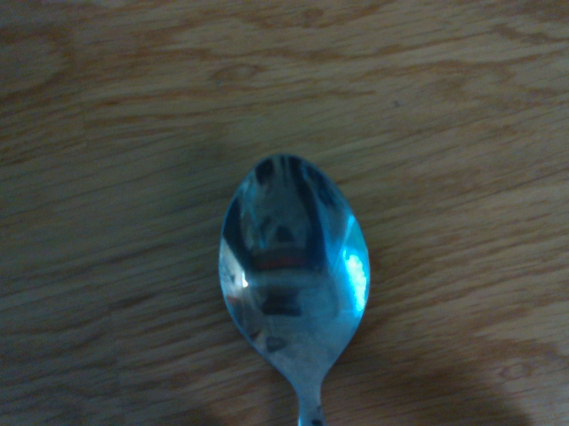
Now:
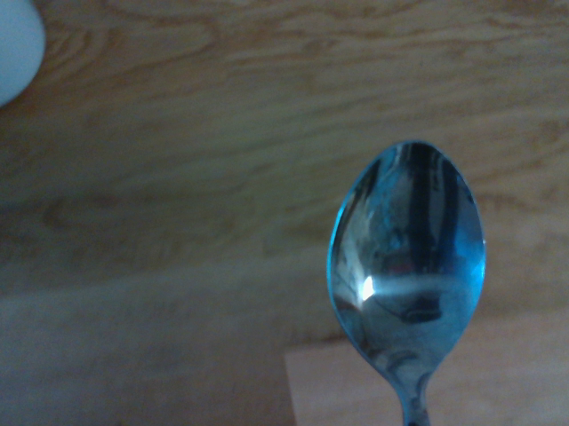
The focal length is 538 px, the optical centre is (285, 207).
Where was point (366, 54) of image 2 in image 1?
[309, 88]
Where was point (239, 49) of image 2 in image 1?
[106, 80]
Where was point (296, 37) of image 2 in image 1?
[197, 60]
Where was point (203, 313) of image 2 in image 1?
out of view
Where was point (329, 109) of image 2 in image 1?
hidden
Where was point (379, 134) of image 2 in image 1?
hidden
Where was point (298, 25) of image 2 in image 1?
[200, 40]
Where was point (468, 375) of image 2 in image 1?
out of view
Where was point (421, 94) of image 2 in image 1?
[397, 153]
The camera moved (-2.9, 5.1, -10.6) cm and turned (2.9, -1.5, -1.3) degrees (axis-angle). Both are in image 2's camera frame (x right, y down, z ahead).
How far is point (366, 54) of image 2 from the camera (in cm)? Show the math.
Match in image 1: (309, 88)
Lens distortion: small
Corrected for the turn = (309, 88) rotated by (-2.9, 1.5, 1.3) degrees = (325, 117)
Parallax in y = 117 − 54 = 63 px
Pixels from centre = 117 − 207 = -90 px
Depth = (focal length × move down − pixels from centre × move ahead) ÷ parallax = (538 × 5.1 − (-90) × (-10.6)) ÷ 63 = (2743.8 − 954) ÷ 63 = 1789.8 ÷ 63 = 28.4 cm
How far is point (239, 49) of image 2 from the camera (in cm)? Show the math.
Match in image 1: (106, 80)
Lens distortion: small
Corrected for the turn = (106, 80) rotated by (-2.9, 1.5, 1.3) degrees = (126, 106)
Parallax in x = 126 − 239 = -113 px
Pixels from centre = 126 − 285 = -159 px
Depth = (focal length × move right − pixels from centre × move ahead) ÷ parallax = (538 × (-2.9) − (-159) × (-10.6)) ÷ (-113) = (-1560.2 − 1685.4) ÷ (-113) = -3245.6 ÷ (-113) = 28.7 cm
